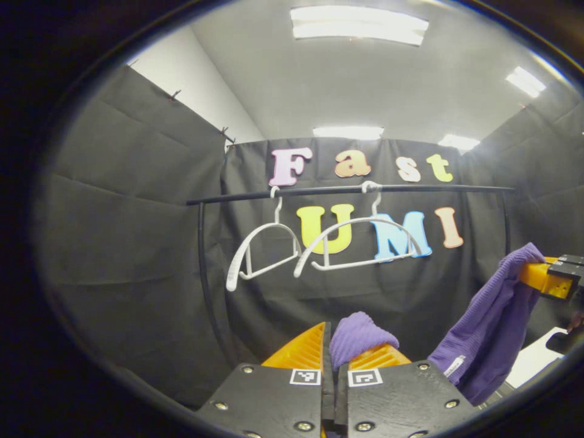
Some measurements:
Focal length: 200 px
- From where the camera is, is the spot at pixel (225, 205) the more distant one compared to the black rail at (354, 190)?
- Yes.
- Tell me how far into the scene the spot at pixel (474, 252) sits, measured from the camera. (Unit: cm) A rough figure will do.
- 73 centimetres.
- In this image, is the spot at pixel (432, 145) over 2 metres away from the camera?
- No.
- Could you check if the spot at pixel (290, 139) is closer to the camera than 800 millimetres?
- No.
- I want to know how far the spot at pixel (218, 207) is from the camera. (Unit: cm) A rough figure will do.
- 121 centimetres.
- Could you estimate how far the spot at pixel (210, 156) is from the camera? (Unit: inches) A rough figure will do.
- 47 inches.
